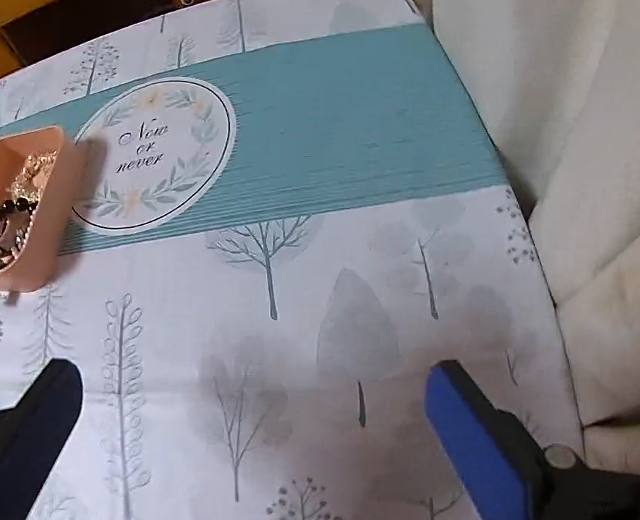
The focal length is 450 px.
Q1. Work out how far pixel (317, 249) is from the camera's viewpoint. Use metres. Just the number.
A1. 0.351

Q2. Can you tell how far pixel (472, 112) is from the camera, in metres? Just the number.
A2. 0.390

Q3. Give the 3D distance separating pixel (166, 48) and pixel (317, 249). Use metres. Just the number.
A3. 0.346

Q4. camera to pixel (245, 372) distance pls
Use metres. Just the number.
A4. 0.317

